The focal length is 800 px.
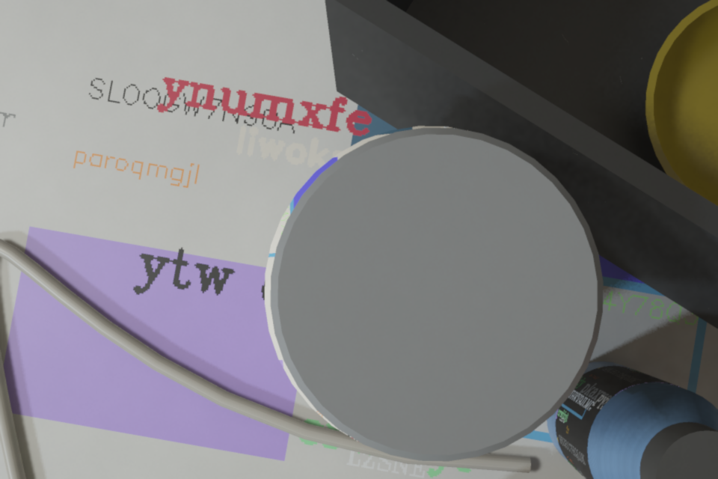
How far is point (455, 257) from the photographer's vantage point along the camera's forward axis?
19.0cm

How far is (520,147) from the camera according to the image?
9.58 inches

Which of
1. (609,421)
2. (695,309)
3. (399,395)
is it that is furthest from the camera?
(695,309)

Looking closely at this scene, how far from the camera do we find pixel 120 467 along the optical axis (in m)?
0.328

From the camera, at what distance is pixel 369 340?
19.0 centimetres

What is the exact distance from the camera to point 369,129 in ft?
1.092

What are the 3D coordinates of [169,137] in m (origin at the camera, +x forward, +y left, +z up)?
(0.333, 0.079, 0.043)

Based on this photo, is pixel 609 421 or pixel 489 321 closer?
pixel 489 321

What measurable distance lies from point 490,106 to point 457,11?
0.408 feet

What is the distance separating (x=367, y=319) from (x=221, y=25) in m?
0.191

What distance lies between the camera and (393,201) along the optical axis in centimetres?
19.1

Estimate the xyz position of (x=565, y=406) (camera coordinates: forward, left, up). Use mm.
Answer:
(305, -79, -64)

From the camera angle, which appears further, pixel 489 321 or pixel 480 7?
pixel 480 7

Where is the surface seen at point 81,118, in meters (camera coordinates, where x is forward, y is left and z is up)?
(0.333, 0.116, 0.051)

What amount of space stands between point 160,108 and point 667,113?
20.8 cm

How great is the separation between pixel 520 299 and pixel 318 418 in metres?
0.161

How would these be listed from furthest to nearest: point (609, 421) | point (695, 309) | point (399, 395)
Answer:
1. point (695, 309)
2. point (609, 421)
3. point (399, 395)

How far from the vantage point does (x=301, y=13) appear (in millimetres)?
334

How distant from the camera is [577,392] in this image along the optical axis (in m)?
0.302

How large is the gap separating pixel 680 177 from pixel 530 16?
9.0 cm

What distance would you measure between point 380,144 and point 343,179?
0.040ft

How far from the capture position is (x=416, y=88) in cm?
25.1
